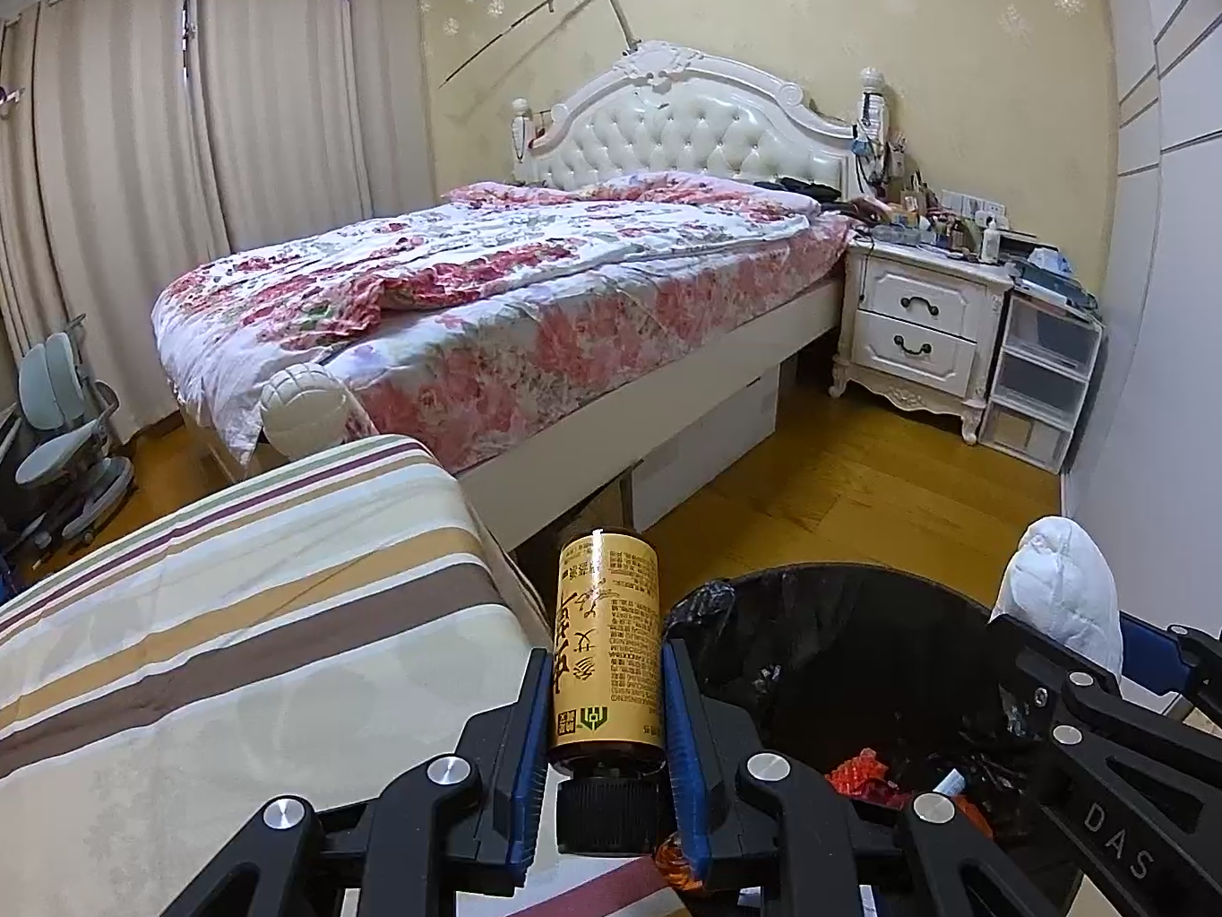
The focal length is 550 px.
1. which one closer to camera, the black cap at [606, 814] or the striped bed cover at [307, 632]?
The black cap.
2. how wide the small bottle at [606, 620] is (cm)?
About 2.1 cm.
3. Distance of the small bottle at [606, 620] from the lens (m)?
About 0.109 m.
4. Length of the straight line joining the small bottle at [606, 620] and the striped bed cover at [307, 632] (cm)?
About 16.7 cm.
